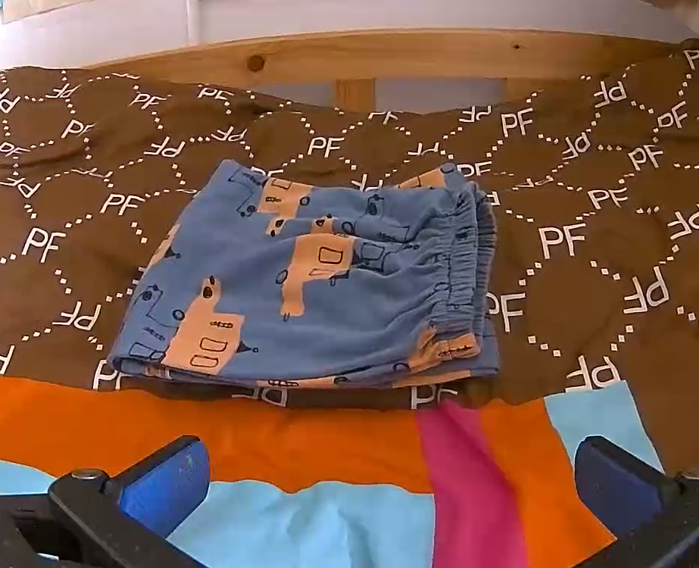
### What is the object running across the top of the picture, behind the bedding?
a wooden bed rail

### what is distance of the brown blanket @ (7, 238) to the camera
15.0 inches

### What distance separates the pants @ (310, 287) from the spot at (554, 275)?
6.0 inches

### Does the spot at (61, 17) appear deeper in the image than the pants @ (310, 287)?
yes

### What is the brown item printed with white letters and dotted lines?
a bed cover

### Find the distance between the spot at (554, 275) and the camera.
13.4 inches

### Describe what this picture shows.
A robot gripper is facing a folded pair of blue patterned pants lying on a bed with brown, orange, light blue and pink bedding.

